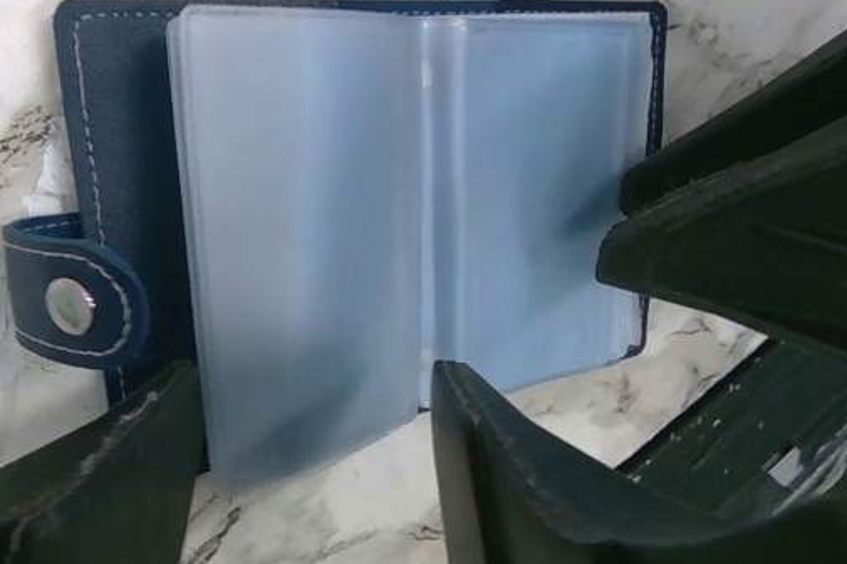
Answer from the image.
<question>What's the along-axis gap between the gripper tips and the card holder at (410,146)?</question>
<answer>1.9 inches.</answer>
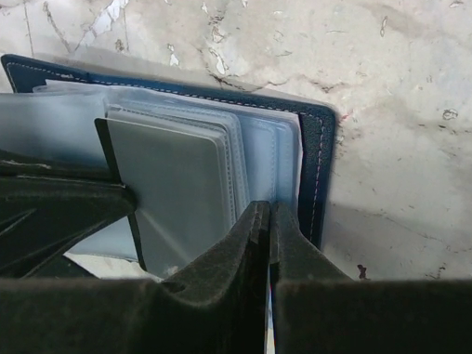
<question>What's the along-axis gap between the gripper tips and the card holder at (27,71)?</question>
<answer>2.7 inches.</answer>
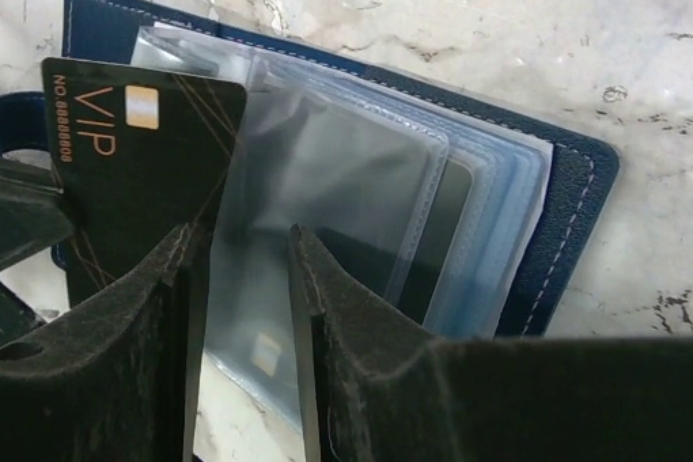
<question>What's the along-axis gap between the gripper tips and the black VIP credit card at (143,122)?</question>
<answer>1.0 inches.</answer>
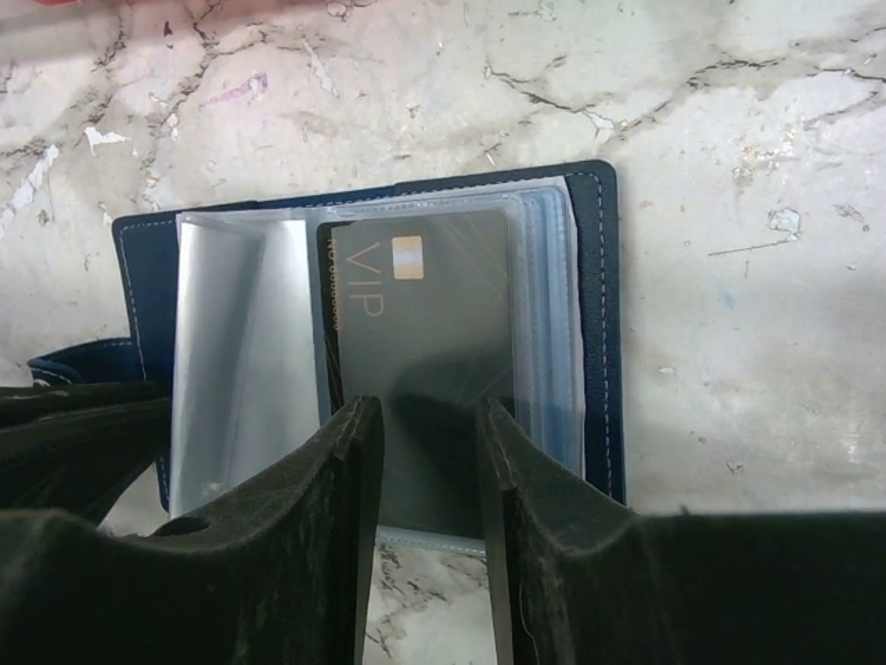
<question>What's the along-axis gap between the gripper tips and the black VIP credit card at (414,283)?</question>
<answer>1.2 inches.</answer>
